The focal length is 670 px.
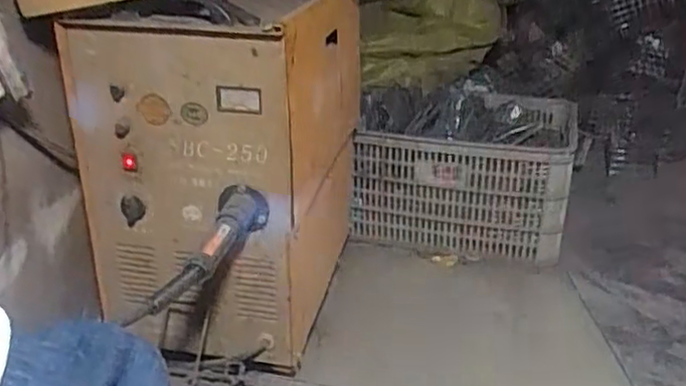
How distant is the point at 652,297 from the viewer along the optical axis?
1.57m

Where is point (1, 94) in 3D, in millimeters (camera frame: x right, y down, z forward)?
(-434, -125, 855)

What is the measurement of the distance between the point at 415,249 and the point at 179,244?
777mm

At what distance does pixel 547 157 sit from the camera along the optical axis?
1551mm

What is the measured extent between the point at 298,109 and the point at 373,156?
64.0cm

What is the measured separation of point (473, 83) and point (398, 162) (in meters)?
0.69

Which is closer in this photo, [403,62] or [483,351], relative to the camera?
[483,351]

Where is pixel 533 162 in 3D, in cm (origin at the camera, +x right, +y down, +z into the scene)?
(44.3, -7.1, 156.4)

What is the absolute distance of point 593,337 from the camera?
1.42m

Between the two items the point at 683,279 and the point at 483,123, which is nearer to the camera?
the point at 683,279

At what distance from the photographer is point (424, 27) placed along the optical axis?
6.573 feet

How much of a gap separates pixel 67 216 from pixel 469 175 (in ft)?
2.96

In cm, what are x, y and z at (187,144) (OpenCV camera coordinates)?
(-23.9, -7.5, 103.7)

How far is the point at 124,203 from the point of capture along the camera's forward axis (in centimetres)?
109.8

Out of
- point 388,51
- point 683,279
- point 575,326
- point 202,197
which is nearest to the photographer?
point 202,197

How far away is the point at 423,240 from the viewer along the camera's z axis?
1.72m

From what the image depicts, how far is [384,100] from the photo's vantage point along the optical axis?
181.2 cm

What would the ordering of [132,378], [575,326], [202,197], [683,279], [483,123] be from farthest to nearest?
[483,123] > [683,279] > [575,326] > [202,197] > [132,378]

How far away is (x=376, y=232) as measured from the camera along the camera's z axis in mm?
1744

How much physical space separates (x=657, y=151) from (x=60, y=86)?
1.93m

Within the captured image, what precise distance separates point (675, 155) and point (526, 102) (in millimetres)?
696

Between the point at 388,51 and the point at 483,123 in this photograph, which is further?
the point at 388,51

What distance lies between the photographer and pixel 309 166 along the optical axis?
1083mm
